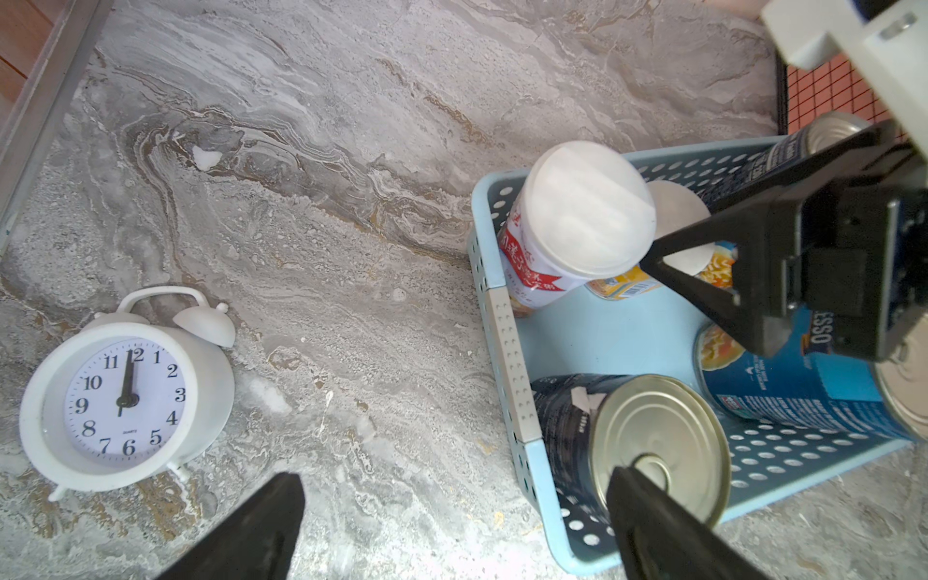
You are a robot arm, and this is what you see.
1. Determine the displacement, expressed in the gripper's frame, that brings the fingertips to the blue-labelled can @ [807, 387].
Right: 0.222 metres, down: 0.054 metres, forward: 0.096 metres
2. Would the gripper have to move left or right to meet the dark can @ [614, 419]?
Right
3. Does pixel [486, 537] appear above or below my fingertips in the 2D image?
Below
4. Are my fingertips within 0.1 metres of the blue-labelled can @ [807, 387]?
No
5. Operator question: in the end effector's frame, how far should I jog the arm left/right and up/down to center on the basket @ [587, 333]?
Right: 0.109 metres, down: 0.061 metres
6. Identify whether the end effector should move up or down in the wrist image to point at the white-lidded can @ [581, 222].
Up
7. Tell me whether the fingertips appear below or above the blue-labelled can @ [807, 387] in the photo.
Below
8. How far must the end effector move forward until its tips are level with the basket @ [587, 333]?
0.165 metres
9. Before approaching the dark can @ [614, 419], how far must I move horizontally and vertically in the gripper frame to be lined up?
Right: 0.073 metres, down: 0.029 metres
